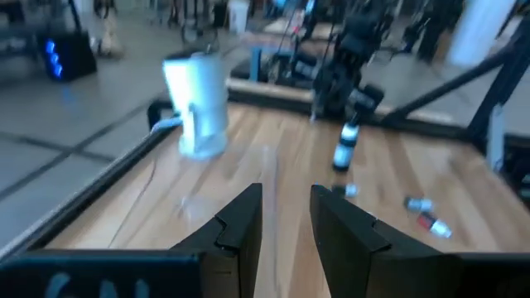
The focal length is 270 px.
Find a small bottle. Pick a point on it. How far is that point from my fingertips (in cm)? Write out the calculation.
Where the fingertips would meet: at (291, 198), depth ≈ 11.0 cm
Small bottle: at (343, 156), depth ≈ 51.9 cm
Forward = object depth - fingertip depth = 51.9 - 11.0 = 40.9 cm
Right of the fingertips ≈ 13.7 cm
Down from the fingertips ≈ -1.0 cm
Straight-line distance = √(forward² + right² + down²) = √(40.9² + 13.7² + (-1.0)²) = 43.1 cm
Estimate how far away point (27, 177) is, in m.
1.648
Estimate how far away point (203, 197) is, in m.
0.455
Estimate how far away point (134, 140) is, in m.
2.108
